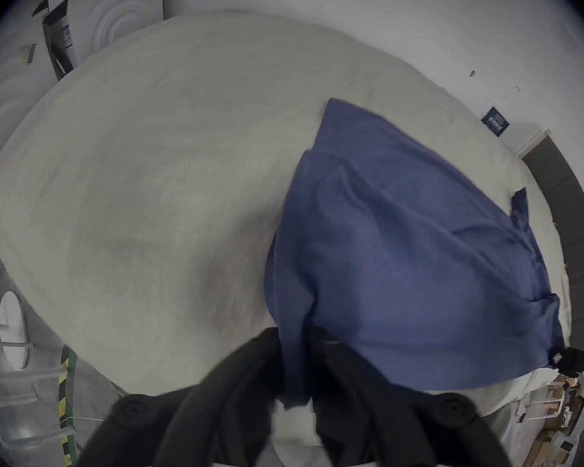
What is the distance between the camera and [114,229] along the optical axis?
0.409ft

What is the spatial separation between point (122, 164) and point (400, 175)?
0.287 metres

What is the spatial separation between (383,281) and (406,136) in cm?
20.4

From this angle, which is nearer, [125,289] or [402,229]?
[125,289]

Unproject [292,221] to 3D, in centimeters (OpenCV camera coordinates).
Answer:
(0.0, -0.9, 15.5)

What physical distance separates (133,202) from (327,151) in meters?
0.186

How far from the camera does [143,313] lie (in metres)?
0.108

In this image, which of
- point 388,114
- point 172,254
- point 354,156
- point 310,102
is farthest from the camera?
point 388,114

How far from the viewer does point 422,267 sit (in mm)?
156

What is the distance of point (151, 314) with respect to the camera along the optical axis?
0.360 ft

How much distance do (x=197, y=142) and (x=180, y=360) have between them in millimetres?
183

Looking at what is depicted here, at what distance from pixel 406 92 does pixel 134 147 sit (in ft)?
1.691

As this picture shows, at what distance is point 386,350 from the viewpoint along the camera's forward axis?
13.7cm

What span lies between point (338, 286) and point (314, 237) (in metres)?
0.040

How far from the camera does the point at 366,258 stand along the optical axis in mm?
151

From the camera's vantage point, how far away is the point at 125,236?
12.5 centimetres

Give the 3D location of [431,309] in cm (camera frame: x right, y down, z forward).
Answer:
(12.4, 6.6, 14.8)

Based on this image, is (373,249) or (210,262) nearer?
(210,262)

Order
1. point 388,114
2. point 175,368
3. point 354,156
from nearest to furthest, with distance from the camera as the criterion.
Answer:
point 175,368 → point 354,156 → point 388,114

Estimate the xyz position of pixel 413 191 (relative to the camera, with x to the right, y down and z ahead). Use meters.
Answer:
(0.131, -0.047, 0.196)

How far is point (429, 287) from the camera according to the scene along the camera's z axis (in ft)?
0.499

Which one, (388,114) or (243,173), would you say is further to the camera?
(388,114)

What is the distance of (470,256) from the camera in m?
0.165
